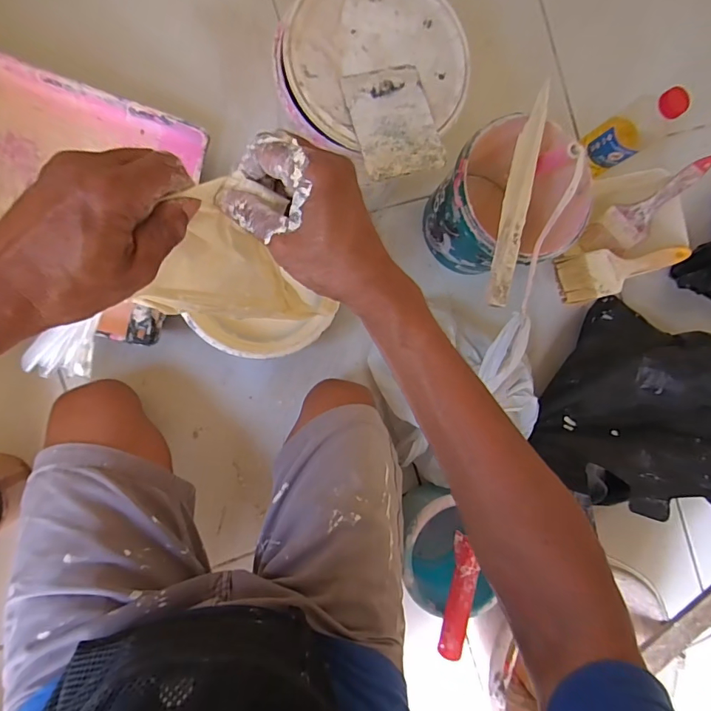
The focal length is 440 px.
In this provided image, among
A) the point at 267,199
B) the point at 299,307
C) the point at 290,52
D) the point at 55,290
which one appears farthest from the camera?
the point at 299,307

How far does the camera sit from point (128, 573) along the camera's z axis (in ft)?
1.34

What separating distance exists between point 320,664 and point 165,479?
24.2 cm

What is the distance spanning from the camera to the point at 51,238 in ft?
0.70

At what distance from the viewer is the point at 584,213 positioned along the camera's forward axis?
0.52 m

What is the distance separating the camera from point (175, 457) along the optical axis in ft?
1.93

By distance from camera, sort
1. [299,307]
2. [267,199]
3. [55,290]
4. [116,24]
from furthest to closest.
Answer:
[116,24]
[299,307]
[267,199]
[55,290]

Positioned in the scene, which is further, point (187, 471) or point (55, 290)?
point (187, 471)

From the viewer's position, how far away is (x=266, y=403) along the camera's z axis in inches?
24.05

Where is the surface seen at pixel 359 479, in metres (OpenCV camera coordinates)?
(0.005, 0.132, 0.469)

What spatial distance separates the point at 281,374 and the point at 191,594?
11.17 inches

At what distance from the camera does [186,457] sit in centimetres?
59.2

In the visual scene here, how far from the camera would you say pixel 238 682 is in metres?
0.28

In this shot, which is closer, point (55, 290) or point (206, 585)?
point (55, 290)

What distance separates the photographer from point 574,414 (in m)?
0.60

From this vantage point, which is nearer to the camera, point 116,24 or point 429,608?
point 429,608

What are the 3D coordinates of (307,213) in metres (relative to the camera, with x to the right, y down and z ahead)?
(-0.026, -0.079, 0.247)

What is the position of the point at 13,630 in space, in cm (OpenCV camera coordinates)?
(-29.2, 23.5, 38.1)

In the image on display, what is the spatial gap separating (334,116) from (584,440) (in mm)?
498

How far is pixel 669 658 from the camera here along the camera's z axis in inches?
20.06

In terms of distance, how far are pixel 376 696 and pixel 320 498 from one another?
17.4 centimetres

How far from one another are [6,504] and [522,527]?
0.55 m

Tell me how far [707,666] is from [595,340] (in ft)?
3.88
